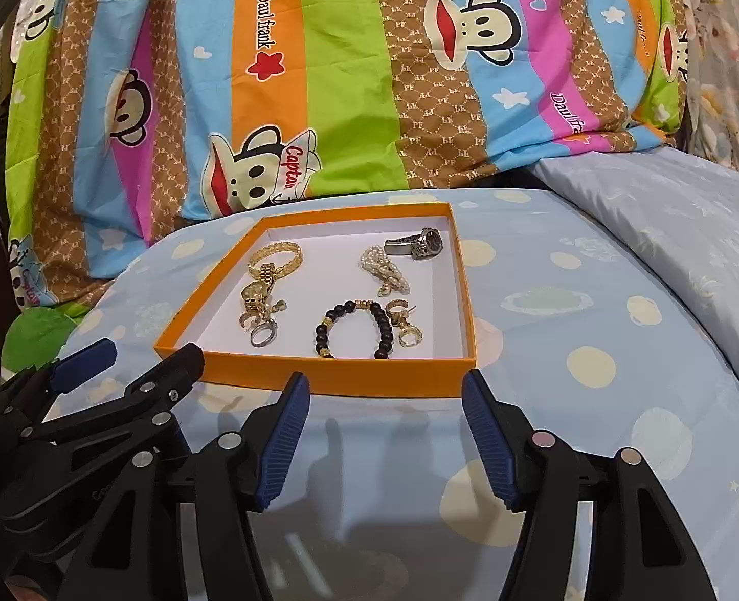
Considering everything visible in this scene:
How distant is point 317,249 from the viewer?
32.0cm

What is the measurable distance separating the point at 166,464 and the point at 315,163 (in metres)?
0.50

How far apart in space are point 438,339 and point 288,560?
156mm

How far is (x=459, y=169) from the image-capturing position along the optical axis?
1.492 ft

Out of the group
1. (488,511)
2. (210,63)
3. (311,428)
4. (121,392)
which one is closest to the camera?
(488,511)

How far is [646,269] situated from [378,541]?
12.51 inches

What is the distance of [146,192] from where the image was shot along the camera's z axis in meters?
0.51

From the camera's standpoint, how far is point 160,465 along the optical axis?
0.208 ft

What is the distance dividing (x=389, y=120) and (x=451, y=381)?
44.5cm

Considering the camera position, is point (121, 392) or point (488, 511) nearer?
point (488, 511)

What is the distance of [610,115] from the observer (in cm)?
40.4

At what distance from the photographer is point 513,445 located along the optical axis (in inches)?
2.75

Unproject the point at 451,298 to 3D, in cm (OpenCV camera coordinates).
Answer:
(6.1, -0.2, 23.0)

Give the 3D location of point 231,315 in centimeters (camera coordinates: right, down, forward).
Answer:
(-11.7, 1.2, 25.2)

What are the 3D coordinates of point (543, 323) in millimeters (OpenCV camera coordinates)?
(119, 16, 195)

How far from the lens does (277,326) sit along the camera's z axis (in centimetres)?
23.3

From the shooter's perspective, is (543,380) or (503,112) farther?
(503,112)

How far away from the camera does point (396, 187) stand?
45.3 cm

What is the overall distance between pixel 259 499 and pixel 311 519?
80mm

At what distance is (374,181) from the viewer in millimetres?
457

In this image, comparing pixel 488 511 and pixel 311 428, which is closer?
pixel 488 511

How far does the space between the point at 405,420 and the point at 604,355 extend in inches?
5.35

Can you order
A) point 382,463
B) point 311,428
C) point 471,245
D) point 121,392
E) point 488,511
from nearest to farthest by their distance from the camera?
point 488,511
point 382,463
point 311,428
point 121,392
point 471,245
